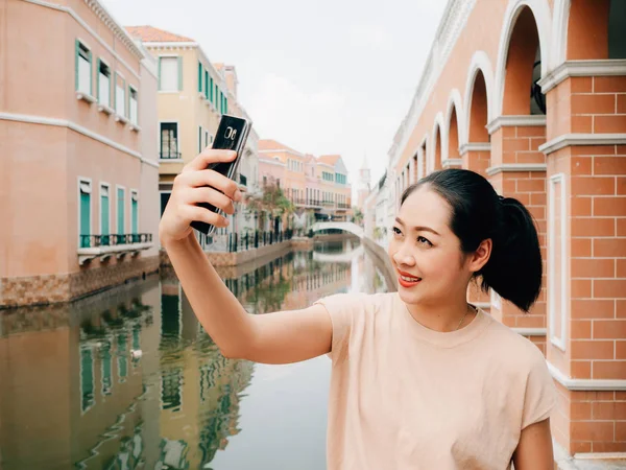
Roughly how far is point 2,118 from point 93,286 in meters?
3.92

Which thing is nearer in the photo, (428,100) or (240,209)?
(428,100)

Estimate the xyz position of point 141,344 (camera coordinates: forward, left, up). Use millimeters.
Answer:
(7930, 2285, -1452)

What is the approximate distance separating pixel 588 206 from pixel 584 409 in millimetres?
1181

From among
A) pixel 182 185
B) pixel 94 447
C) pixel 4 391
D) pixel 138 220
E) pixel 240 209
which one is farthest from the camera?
pixel 240 209

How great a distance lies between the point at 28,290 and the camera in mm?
10859

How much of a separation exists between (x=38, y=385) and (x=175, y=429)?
1.95m

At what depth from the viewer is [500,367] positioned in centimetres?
125

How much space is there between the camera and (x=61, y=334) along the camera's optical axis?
8.40 metres

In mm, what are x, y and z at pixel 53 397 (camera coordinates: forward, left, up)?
(5516, 2401, -1503)

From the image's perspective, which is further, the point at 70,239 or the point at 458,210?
the point at 70,239

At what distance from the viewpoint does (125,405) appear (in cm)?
534

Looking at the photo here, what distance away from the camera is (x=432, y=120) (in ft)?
38.0

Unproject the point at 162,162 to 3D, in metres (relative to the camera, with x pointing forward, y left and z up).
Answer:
(21.55, 5.45, 2.62)

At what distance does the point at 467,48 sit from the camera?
24.0 ft

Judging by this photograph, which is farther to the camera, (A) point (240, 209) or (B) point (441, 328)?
(A) point (240, 209)

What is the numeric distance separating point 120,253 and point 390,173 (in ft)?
54.5

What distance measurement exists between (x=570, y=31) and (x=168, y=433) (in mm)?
4005

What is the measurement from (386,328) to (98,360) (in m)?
6.38

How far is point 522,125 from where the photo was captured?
529 cm

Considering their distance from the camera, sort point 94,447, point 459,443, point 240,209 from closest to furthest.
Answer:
point 459,443 < point 94,447 < point 240,209

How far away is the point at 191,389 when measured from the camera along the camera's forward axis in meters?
5.90

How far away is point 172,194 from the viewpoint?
1002 millimetres
